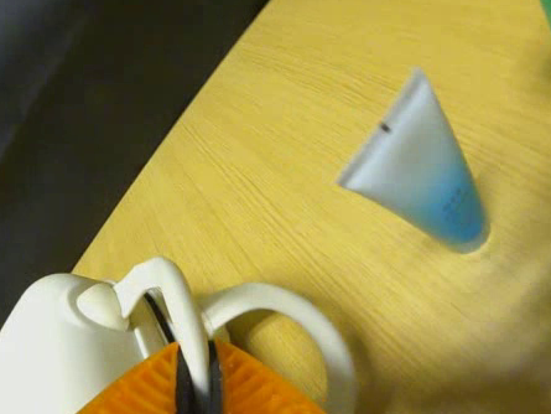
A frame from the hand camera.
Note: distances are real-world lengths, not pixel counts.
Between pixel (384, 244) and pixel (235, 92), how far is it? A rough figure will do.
Straight line: 11in.
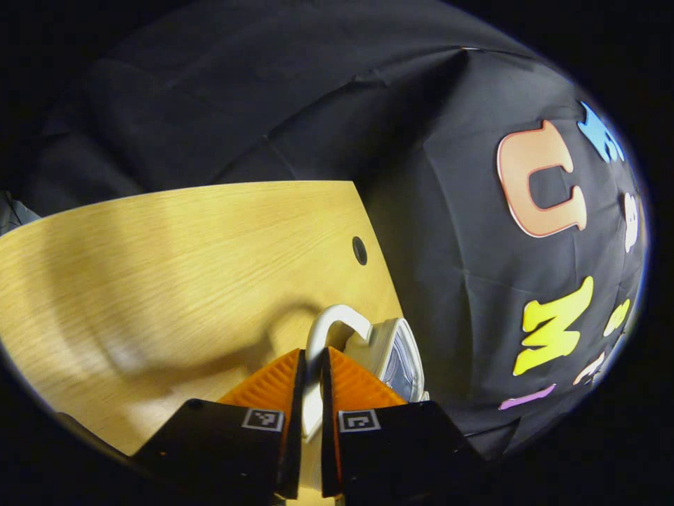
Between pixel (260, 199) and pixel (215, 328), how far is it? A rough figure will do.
Straight line: 5in.
